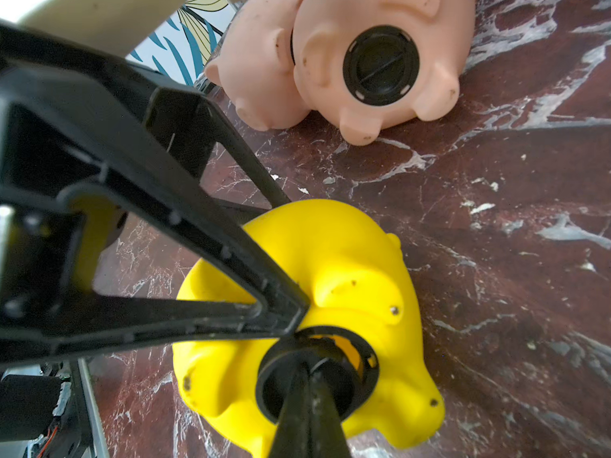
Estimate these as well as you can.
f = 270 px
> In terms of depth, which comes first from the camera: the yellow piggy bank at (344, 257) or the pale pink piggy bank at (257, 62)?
The yellow piggy bank.
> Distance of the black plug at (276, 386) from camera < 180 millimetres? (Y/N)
Y.
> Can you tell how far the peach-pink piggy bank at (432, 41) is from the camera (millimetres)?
About 144 millimetres.
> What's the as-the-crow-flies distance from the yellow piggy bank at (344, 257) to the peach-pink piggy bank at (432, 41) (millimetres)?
About 129 millimetres.
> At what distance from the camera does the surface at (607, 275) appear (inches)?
About 4.6 inches.
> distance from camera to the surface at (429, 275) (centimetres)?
About 16.1 centimetres.
